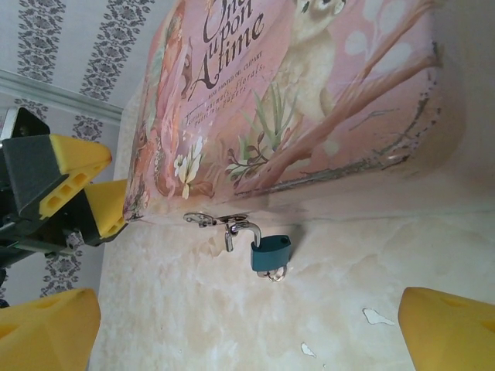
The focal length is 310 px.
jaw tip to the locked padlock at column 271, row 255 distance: 10 centimetres
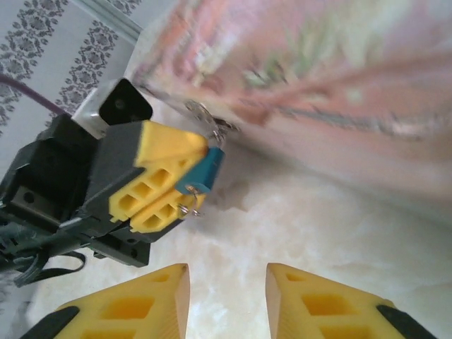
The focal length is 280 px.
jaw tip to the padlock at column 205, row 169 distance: 7 centimetres
